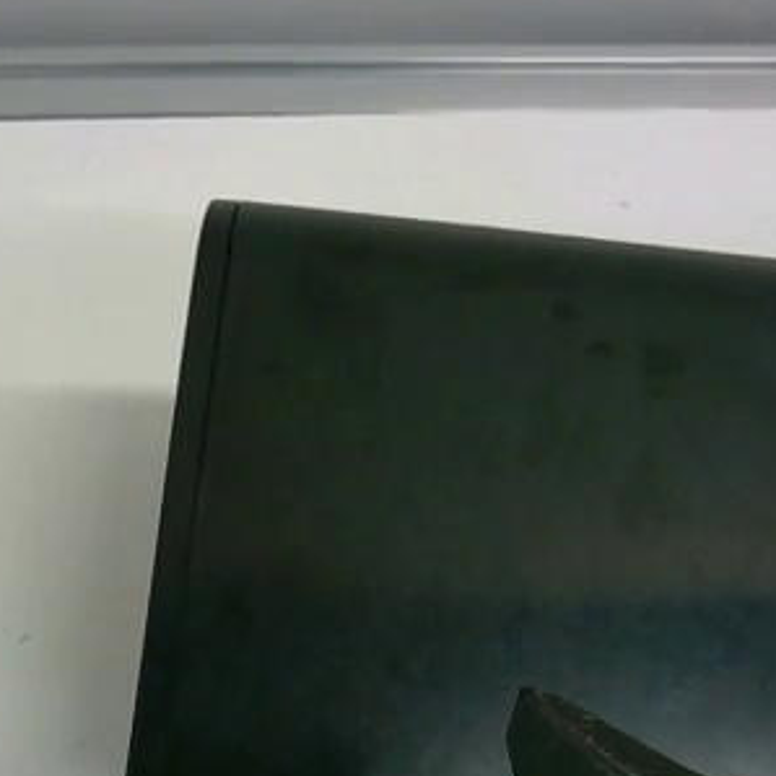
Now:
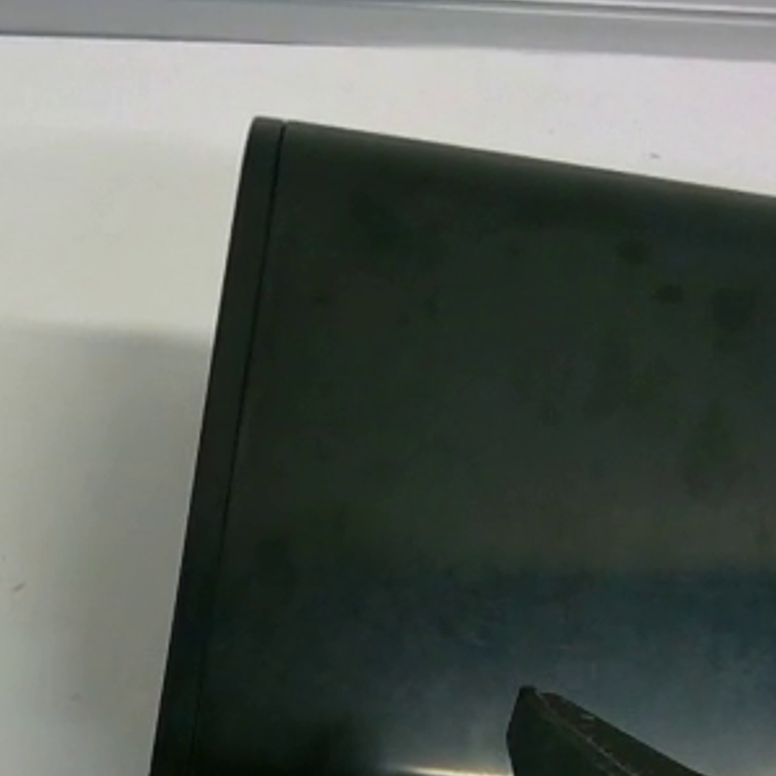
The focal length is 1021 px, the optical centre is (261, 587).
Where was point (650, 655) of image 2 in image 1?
[589, 687]
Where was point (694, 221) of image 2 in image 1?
[622, 279]
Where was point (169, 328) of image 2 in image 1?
[163, 387]
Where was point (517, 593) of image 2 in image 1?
[462, 632]
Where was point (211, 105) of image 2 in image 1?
[197, 177]
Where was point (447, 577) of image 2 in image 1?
[395, 619]
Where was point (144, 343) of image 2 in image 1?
[139, 403]
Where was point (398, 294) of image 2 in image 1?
[345, 358]
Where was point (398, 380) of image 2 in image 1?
[346, 437]
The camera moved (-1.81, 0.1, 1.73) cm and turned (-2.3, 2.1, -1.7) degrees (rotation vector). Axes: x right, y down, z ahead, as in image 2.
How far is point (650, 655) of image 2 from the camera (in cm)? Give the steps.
Same point in image 1: (589, 687)
Lens distortion: small
Corrected for the turn = (589, 687) rotated by (2.3, -2.1, 1.7) degrees = (545, 654)
Disparity in x = 545 − 650 = -105 px
Pixels from centre = 545 − 261 = 284 px
Depth = (focal length × move right − pixels from centre × move ahead) ÷ disparity = (1021 × (-1.81) − 284 × 1.73) ÷ (-105) = (-1848.01 − 491.32) ÷ (-105) = -2339.33 ÷ (-105) = 22.3 cm
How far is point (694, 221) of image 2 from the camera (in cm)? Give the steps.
Same point in image 1: (622, 279)
Lens distortion: small
Corrected for the turn = (622, 279) rotated by (2.3, -2.1, 1.7) degrees = (594, 248)
Disparity in x = 594 − 694 = -100 px
Pixels from centre = 594 − 261 = 333 px
Depth = (focal length × move right − pixels from centre × move ahead) ÷ disparity = (1021 × (-1.81) − 333 × 1.73) ÷ (-100) = (-1848.01 − 576.09) ÷ (-100) = -2424.1 ÷ (-100) = 24.2 cm
